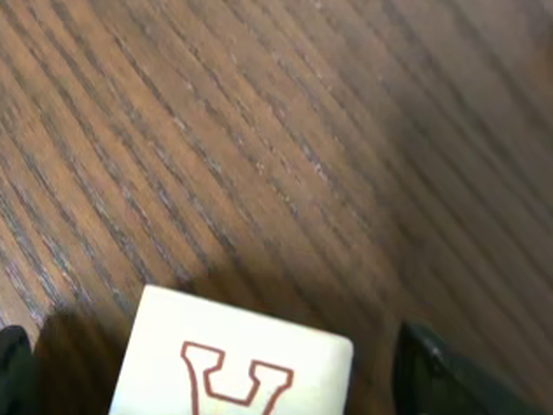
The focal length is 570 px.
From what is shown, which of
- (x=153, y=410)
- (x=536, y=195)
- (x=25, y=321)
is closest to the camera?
(x=153, y=410)

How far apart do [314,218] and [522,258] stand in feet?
0.14

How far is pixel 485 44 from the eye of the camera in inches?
5.23

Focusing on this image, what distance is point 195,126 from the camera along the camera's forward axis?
11.3 centimetres

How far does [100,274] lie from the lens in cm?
10.3

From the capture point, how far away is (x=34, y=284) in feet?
0.33

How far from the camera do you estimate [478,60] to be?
0.13m

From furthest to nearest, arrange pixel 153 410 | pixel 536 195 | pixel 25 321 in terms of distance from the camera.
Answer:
1. pixel 536 195
2. pixel 25 321
3. pixel 153 410

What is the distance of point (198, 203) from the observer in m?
0.11

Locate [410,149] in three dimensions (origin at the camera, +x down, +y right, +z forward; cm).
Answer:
(-1.2, 2.8, 12.3)

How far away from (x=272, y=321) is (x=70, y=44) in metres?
0.07

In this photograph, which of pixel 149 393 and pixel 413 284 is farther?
pixel 413 284

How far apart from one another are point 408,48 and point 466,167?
2.9cm

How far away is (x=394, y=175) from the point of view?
12.1cm

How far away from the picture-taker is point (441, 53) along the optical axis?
0.427 feet

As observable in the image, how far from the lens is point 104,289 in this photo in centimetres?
10.3

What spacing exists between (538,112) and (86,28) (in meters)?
0.10

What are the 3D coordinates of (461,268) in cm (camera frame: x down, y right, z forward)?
(1.2, 3.6, 12.0)

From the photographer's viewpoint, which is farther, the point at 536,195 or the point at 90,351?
the point at 536,195

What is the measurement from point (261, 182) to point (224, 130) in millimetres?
13

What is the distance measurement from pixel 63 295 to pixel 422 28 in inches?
3.77

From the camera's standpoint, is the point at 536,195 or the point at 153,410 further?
the point at 536,195

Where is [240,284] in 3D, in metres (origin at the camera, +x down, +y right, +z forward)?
(0.014, -0.007, 0.109)
